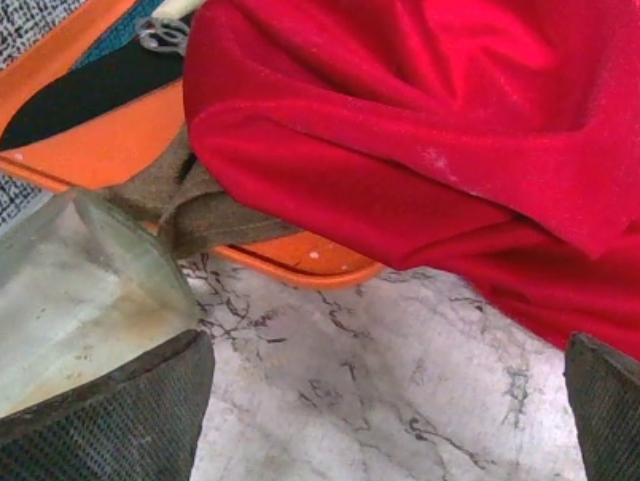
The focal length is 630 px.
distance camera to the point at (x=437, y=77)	10 inches.
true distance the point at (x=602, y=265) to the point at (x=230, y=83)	6 inches.
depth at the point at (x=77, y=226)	9 inches.
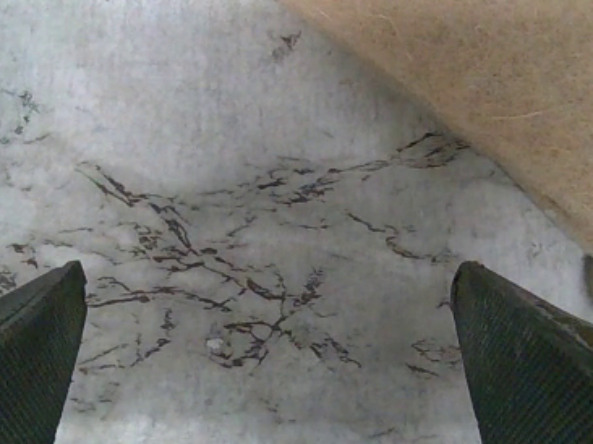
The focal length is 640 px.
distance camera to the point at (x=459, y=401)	7 inches.
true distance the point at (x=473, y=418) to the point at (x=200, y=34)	6 inches.
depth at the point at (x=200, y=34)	8 inches.
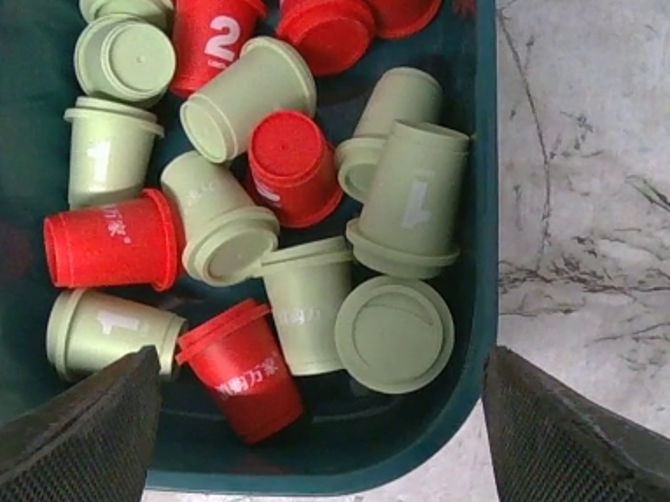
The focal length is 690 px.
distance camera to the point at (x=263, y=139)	9 inches.
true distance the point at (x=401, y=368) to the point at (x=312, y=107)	4 inches.
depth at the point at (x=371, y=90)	11 inches.
